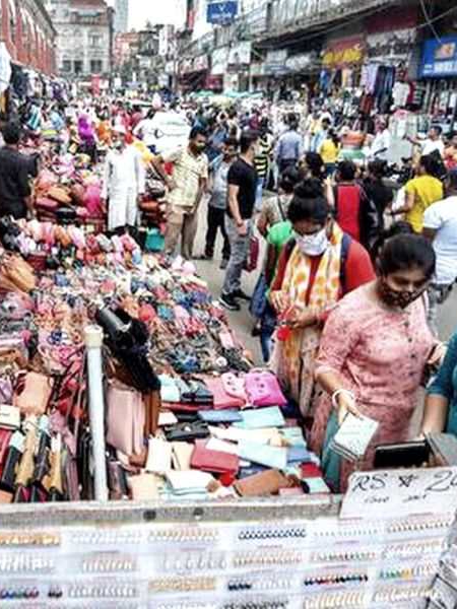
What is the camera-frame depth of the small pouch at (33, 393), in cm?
310.4
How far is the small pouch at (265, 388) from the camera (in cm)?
326.0
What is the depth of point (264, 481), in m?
2.445
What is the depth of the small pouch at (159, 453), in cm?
252.1
